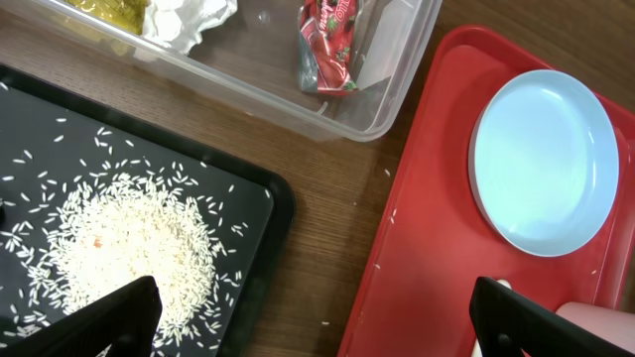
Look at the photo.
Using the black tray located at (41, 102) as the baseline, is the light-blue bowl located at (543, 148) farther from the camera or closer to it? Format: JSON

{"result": "farther"}

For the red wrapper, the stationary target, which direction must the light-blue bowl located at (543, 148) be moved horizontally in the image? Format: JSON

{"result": "left"}

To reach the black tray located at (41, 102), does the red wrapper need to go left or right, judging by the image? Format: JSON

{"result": "left"}

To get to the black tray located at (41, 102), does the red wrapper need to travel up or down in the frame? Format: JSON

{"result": "down"}

